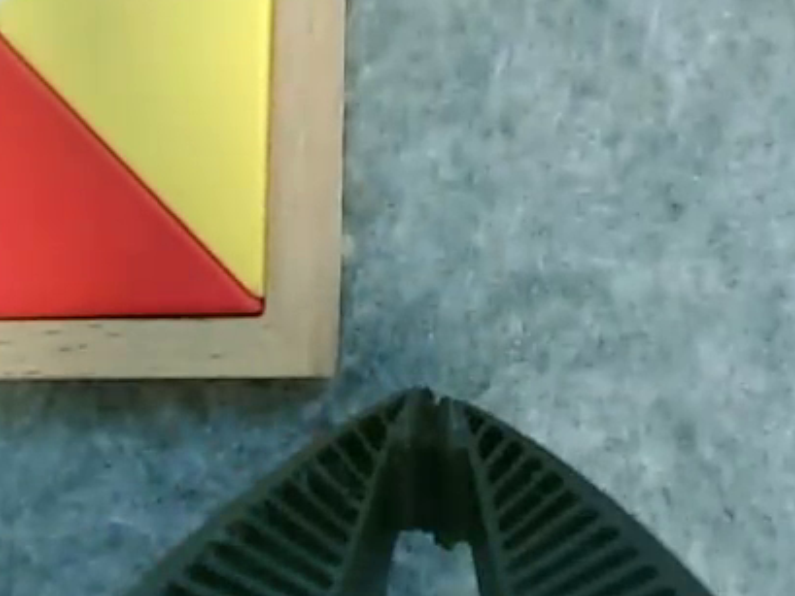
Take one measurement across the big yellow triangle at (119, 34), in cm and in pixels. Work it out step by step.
Real size ~ 4.5 cm
Opposite edges: (0, 31), (268, 39)
Apparent size = sqrt((268 - 0)**2 + (39 - 31)**2) = 268 px
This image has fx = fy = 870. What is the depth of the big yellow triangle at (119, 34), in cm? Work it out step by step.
Distance = focal length * real size / apparent size = 870 * 4.5 / 268 = 14.6 cm
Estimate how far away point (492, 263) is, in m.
0.141
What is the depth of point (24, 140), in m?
0.141
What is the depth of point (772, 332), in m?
0.135
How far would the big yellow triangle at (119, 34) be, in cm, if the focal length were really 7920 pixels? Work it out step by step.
Distance = focal length * real size / apparent size = 7920 * 4.5 / 268 = 133.0 cm
